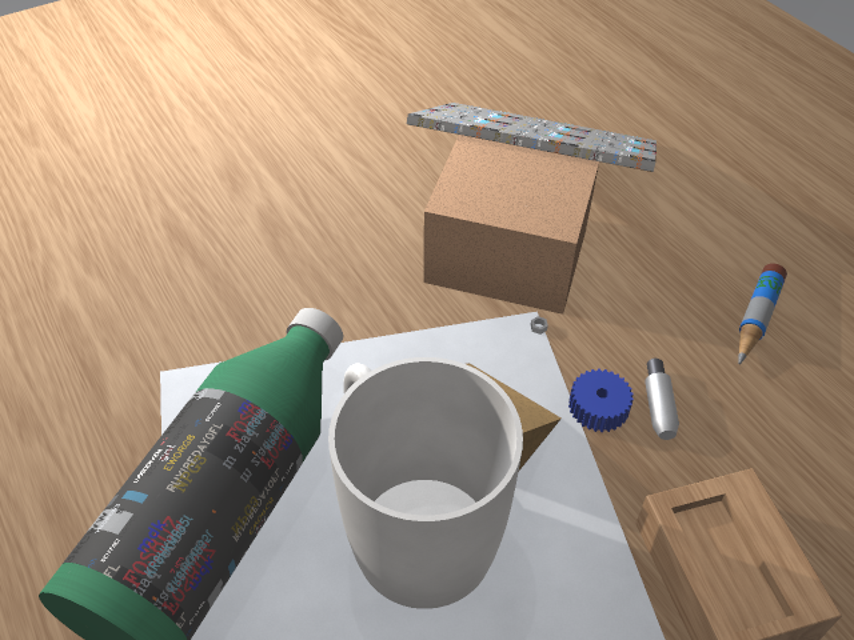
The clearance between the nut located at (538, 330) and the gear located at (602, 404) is 0.045 m.
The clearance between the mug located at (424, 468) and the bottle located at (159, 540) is 0.015 m.
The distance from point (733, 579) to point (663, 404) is 0.108 m.
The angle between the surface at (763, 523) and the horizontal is 0°.
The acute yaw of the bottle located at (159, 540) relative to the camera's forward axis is 24°.
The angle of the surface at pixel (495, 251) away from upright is 0°.
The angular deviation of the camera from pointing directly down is 41°.
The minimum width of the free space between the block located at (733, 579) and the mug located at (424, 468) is 0.072 m.
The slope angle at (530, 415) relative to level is 41°.
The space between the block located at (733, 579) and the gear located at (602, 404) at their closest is 0.057 m.
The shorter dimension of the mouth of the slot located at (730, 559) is 0.030 m.
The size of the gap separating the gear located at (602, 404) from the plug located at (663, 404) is 0.010 m.
